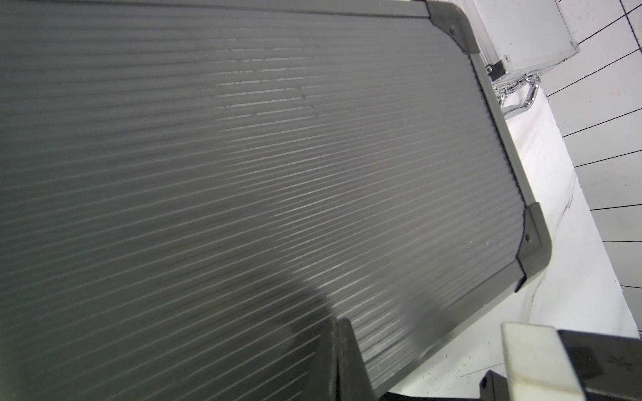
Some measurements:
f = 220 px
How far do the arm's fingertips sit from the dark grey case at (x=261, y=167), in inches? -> 2.7 inches from the fingertips.
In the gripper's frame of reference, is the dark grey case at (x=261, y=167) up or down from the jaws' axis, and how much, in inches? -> Move 2.2 inches up.
